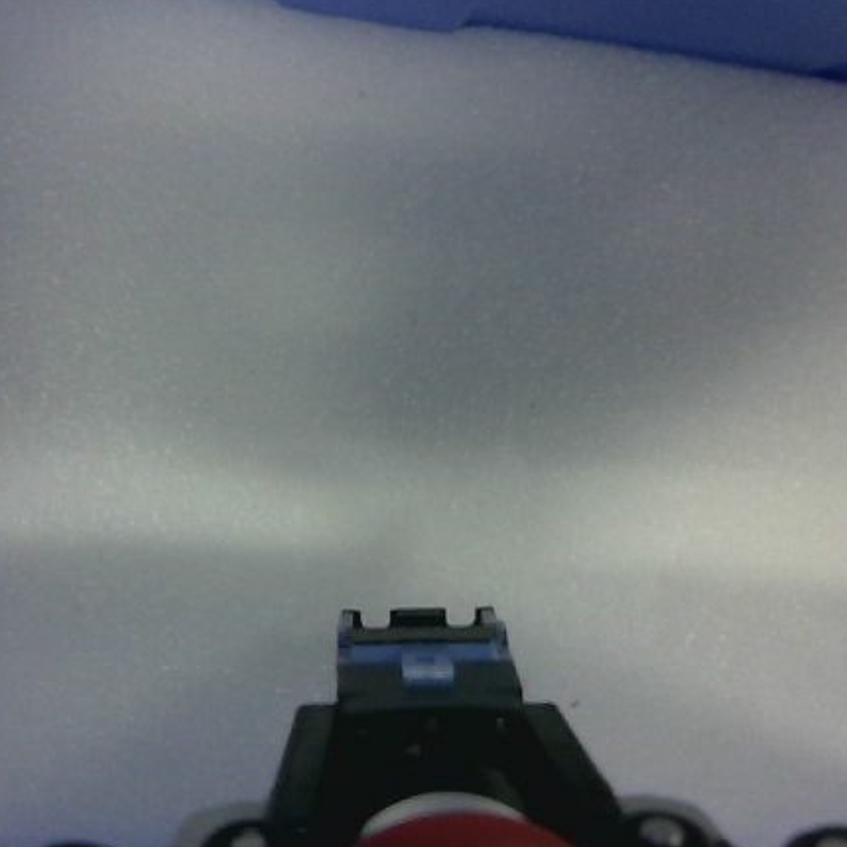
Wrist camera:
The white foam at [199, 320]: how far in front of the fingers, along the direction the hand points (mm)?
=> Around 23 mm
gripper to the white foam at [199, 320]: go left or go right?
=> Left
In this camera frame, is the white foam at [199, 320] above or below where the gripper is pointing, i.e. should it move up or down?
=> Up
